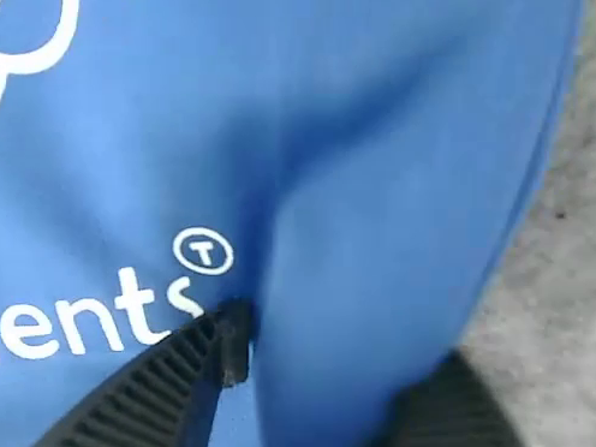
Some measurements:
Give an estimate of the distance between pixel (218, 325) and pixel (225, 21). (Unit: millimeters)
63 mm
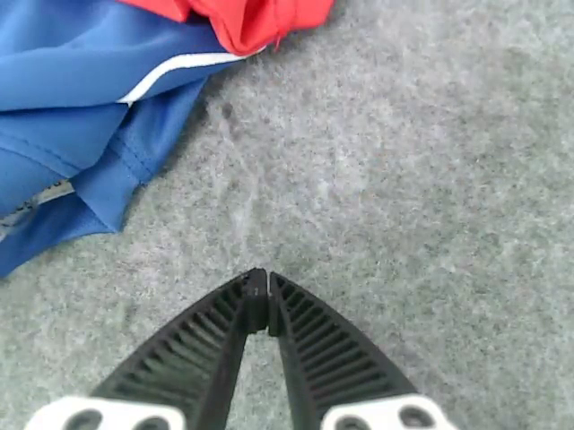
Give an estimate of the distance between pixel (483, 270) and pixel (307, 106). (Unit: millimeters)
99 mm
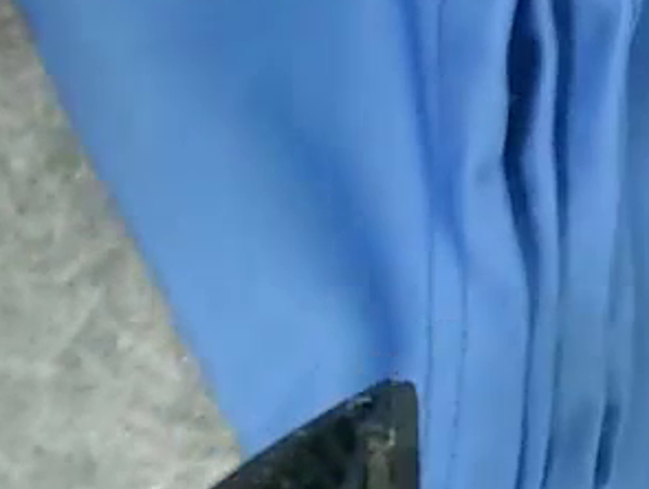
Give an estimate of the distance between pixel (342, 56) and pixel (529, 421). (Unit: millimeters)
70 mm
